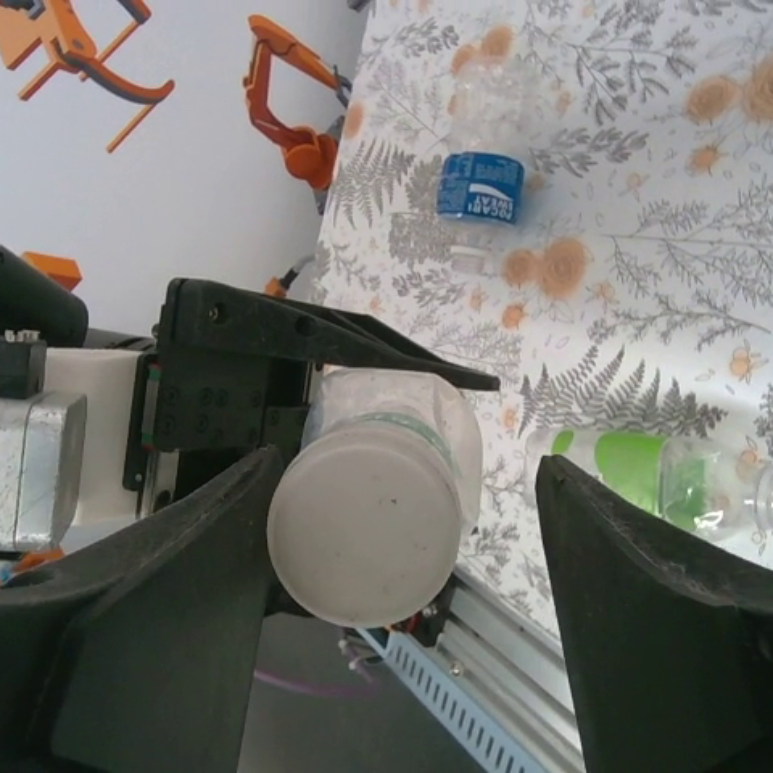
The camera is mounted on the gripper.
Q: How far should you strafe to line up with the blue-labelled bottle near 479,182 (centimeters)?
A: 4.6 cm right or so.
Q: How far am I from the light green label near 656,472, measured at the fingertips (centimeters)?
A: That's about 23.5 cm.
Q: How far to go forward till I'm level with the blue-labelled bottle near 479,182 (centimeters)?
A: Estimated 33.5 cm.
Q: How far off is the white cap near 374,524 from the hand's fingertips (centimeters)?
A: Estimated at 2.7 cm.
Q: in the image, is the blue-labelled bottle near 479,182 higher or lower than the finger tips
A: The blue-labelled bottle near 479,182 is higher in the image.
